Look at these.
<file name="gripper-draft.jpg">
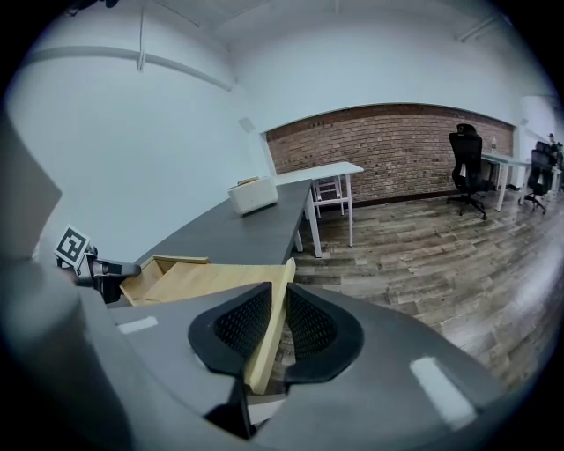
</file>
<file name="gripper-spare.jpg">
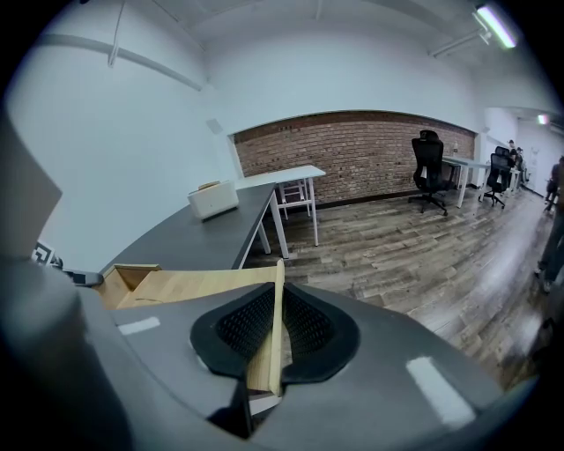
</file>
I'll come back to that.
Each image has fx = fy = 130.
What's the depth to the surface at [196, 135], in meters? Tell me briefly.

1.14 m or so.

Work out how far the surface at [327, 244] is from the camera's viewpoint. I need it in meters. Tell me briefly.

I'd estimate 1.32 m.

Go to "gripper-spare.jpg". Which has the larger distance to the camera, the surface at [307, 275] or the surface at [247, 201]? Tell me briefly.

Farther: the surface at [307, 275]

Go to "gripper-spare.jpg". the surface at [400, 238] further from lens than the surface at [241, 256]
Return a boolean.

true

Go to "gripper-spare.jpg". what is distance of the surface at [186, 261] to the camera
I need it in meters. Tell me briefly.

Somewhere near 0.30 m.

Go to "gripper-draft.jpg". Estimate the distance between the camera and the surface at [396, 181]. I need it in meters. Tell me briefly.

Its depth is about 1.52 m.

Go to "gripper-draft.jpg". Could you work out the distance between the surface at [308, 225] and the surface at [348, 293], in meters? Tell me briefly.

Roughly 1.10 m.

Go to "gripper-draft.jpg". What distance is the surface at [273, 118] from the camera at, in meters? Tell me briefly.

Estimated at 1.48 m.

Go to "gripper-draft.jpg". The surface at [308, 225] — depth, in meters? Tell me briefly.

I'd estimate 1.81 m.

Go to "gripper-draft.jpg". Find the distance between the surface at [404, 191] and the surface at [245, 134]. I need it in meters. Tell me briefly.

2.42 m

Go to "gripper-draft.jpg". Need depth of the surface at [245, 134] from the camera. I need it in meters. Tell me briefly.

Looks like 1.56 m.

